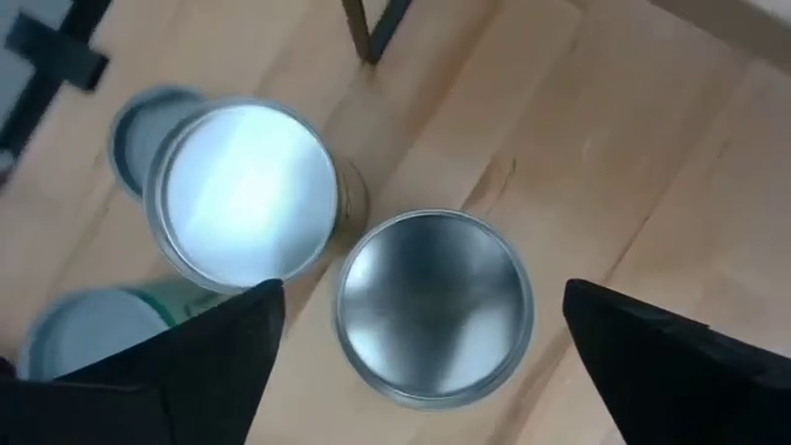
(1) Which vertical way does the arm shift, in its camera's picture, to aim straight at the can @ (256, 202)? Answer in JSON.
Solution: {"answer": "up"}
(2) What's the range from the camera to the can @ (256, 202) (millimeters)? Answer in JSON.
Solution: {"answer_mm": 140}
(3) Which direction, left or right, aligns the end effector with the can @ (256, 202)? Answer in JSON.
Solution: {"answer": "left"}
